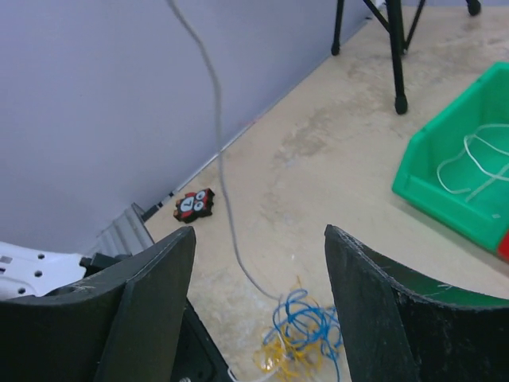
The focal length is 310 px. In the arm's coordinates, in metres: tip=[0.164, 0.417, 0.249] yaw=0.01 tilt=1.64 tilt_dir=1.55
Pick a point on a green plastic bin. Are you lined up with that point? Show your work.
Green plastic bin: pixel (479, 216)
Where the gripper would land if lowered straight down: (363, 365)
Gap right in the picture: about 0.141 m
Gap up in the picture: about 0.099 m
Picture right, in the arm's axes = (cos(yaw), sin(yaw)) = (cos(0.01), sin(0.01)) = (1.000, 0.010)
Picture up, in the arm's axes = (-sin(yaw), cos(yaw)) = (-0.010, 1.000)
Move = gap right * picture right + gap up * picture up = 0.141 * (1.000, 0.010) + 0.099 * (-0.010, 1.000) = (0.140, 0.100) m
New position = tip + move = (0.164, 0.417) + (0.140, 0.100) = (0.304, 0.517) m
Length of the move = sqrt(0.140^2 + 0.100^2) = 0.172 m
Lined up (within 0.02 m)? 0.172 >= 0.02, so no
